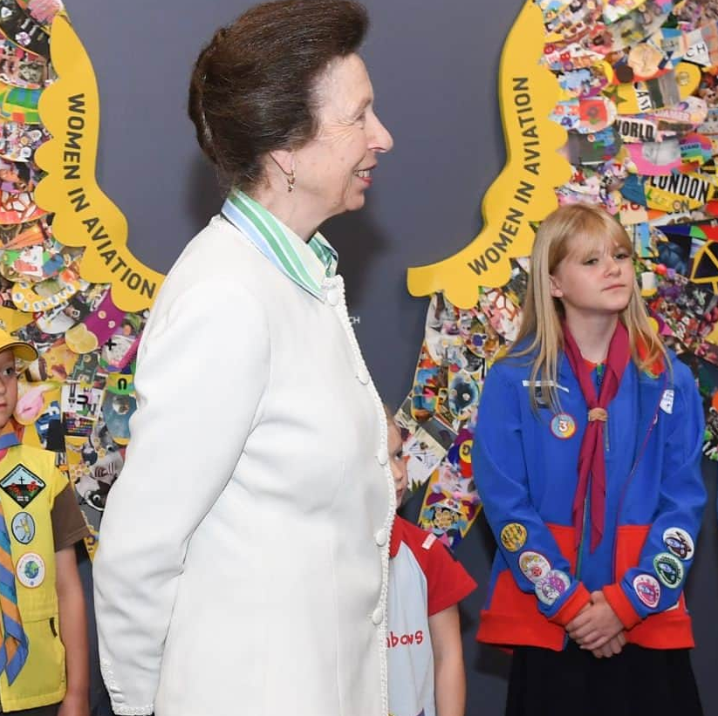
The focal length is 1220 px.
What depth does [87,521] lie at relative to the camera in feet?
8.12

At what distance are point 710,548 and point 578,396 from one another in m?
0.88

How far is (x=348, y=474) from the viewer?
52.8 inches

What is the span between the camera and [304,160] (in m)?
1.43

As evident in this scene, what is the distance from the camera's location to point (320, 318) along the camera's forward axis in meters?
1.41

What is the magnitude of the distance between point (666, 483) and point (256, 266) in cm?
120

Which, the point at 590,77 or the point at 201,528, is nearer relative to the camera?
the point at 201,528

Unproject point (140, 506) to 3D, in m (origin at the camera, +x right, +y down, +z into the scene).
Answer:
(-0.23, 0.15, 1.27)

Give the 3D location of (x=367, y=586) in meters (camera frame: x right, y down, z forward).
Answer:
(0.01, 0.26, 1.39)

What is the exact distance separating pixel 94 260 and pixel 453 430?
2.81 ft

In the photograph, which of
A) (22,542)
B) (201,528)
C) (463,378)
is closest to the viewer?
(201,528)

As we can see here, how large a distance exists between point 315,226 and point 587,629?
3.44 feet

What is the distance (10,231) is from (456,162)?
38.6 inches

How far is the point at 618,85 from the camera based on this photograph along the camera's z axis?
2715mm

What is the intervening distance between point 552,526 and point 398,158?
0.90 metres

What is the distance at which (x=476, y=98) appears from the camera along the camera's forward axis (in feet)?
8.87

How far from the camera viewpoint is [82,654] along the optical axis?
2.24 meters

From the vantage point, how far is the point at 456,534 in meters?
2.70

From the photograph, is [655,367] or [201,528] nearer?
[201,528]

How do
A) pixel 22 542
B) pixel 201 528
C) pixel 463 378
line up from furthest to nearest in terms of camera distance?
pixel 463 378 → pixel 22 542 → pixel 201 528

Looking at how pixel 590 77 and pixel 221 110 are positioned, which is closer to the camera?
pixel 221 110

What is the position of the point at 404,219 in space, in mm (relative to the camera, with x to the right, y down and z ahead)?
(100, -307, 2685)

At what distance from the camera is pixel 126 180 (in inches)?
97.9
